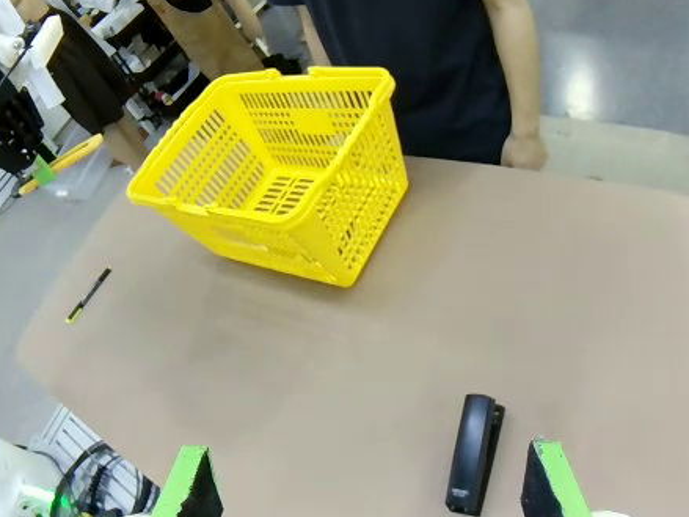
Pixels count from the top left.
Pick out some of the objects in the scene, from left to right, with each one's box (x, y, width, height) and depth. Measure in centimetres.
yellow plastic basket: [127, 68, 281, 218], 92.8 cm
black shoe: [262, 53, 41, 22], 294.4 cm
black stapler: [446, 394, 59, 123], 53.5 cm

